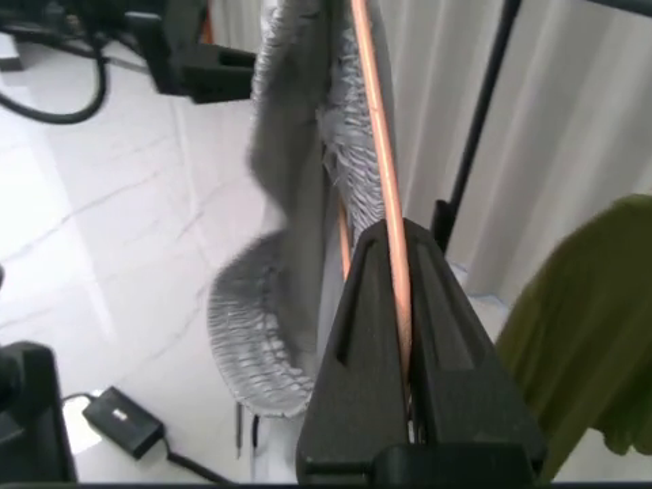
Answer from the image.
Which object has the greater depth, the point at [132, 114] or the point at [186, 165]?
The point at [132, 114]
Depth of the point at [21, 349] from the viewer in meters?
0.56 meters
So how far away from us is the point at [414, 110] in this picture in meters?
1.63 meters
